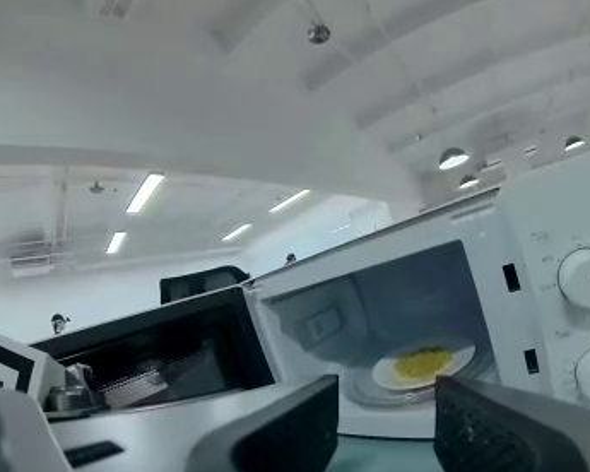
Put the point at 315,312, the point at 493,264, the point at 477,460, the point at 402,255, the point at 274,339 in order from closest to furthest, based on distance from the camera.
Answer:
1. the point at 477,460
2. the point at 493,264
3. the point at 402,255
4. the point at 274,339
5. the point at 315,312

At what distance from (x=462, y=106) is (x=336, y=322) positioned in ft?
15.677

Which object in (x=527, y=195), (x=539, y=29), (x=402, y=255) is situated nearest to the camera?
(x=527, y=195)

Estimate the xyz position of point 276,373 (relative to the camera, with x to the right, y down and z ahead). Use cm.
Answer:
(-3.6, 19.7, 35.7)

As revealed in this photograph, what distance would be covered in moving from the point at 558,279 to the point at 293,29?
3.319 m

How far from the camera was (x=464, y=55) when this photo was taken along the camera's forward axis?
275.8 centimetres

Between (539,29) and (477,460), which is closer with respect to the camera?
(477,460)

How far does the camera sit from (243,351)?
0.353 m

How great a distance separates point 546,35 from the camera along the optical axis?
2.028m

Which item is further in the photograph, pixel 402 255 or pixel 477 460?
pixel 402 255

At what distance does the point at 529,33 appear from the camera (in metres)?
2.118

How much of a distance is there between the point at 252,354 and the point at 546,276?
359 mm

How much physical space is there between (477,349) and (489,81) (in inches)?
187.34

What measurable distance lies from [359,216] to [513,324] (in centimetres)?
535.0

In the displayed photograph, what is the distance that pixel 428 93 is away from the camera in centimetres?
343.8

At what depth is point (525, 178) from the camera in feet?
0.411

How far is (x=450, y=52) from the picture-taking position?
2.750 m

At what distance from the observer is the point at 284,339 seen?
38.0cm

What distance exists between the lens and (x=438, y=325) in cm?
43.9

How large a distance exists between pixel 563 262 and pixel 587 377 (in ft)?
0.289

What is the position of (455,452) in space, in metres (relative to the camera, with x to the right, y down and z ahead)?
(0.050, 0.078, 0.061)

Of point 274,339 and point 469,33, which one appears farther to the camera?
point 469,33

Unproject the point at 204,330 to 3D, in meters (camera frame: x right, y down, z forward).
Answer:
(-0.123, 0.121, 0.337)
